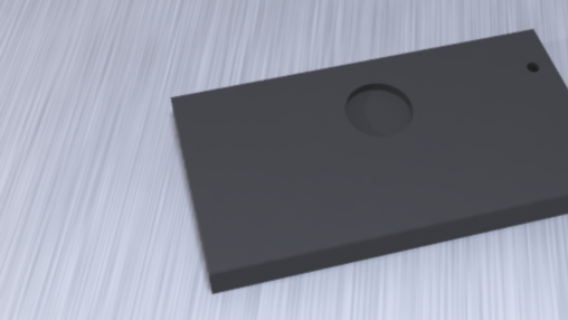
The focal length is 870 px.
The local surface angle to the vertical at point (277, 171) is 90 degrees.
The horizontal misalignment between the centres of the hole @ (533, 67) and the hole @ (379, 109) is 6.8 centimetres.
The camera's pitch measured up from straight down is 34 degrees.
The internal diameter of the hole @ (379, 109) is 2.7 centimetres.
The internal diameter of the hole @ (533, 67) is 0.5 centimetres.
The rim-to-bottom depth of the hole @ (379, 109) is 0.4 centimetres.
